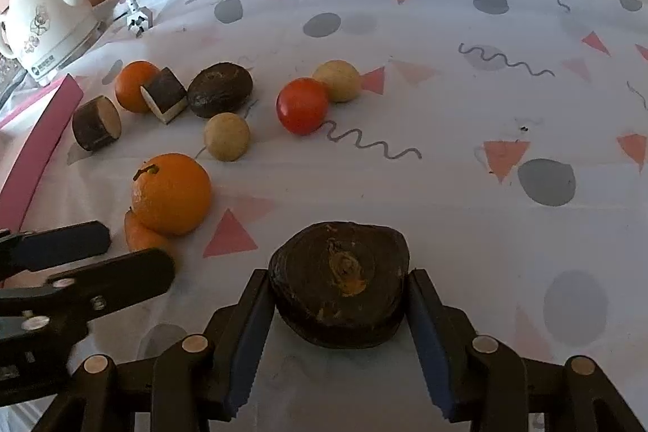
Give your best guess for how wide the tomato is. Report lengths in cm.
Approximately 2.7 centimeters.

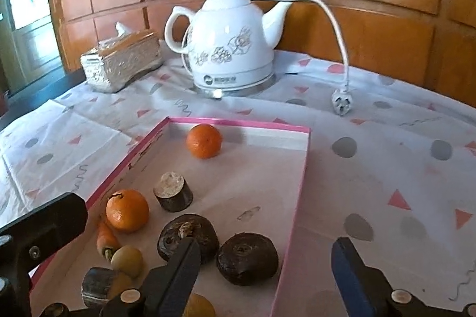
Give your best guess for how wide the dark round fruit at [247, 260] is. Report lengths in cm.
Approximately 4.1 centimeters.

